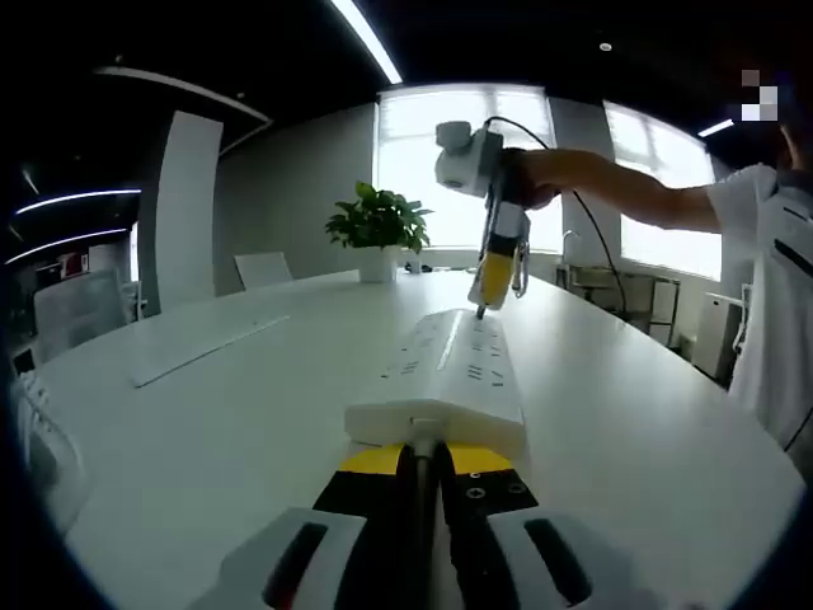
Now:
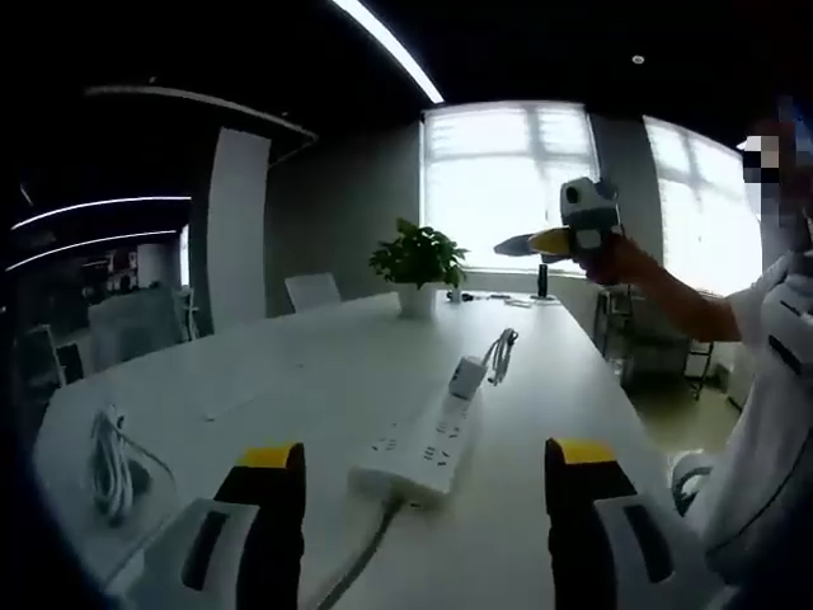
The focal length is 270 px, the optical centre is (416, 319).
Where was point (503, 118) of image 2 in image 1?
[461, 100]
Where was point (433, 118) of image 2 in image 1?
[389, 100]
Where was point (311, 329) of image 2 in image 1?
[265, 298]
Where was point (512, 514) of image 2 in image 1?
[612, 439]
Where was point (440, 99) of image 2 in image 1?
[398, 79]
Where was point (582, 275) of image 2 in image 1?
[540, 251]
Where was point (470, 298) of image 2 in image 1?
[429, 269]
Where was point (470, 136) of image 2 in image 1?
[426, 117]
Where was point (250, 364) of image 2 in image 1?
[196, 328]
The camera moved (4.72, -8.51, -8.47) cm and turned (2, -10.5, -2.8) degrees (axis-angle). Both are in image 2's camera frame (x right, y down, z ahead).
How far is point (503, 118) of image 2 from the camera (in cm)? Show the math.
In image 1: (461, 100)
Lens distortion: too large to triangulate
Depth by eye ≈ 214.7 cm
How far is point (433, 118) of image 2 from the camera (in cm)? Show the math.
In image 1: (389, 100)
Lens distortion: too large to triangulate
Depth by eye ≈ 242.1 cm
